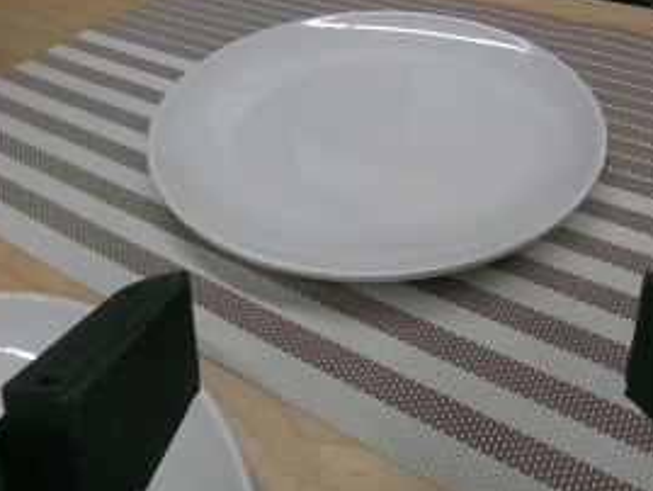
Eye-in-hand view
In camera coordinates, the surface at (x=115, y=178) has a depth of twenty-five centimetres.
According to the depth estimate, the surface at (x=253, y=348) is eighteen centimetres from the camera.
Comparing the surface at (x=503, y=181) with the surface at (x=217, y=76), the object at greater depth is the surface at (x=217, y=76).
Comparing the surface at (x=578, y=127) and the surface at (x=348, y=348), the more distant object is the surface at (x=578, y=127).
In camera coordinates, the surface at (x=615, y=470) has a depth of fourteen centimetres.
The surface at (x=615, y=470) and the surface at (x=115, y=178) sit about twenty-three centimetres from each other.
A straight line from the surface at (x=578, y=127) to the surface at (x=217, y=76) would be eighteen centimetres long.
